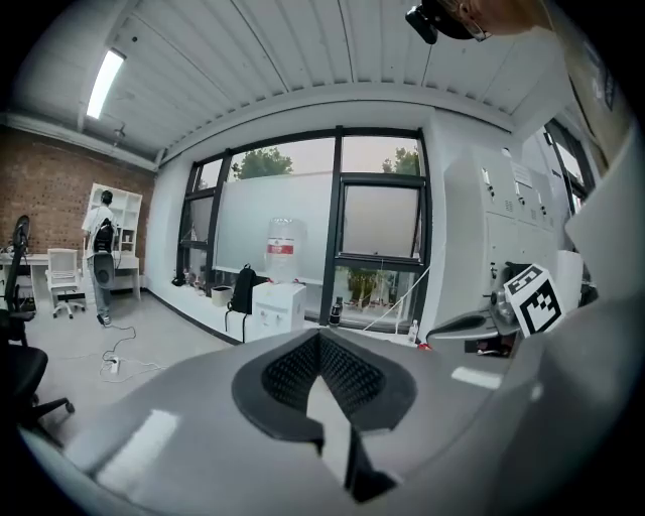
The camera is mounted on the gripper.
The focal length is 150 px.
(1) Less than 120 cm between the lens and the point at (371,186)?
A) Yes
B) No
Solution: B)
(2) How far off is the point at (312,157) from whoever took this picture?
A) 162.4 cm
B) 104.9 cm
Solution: A)
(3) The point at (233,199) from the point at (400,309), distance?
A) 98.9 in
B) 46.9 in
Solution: A)
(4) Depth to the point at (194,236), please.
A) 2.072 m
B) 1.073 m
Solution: A)
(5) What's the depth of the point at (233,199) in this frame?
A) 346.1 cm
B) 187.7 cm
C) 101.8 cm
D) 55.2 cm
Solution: B)
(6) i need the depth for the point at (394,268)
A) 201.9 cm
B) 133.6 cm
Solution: B)
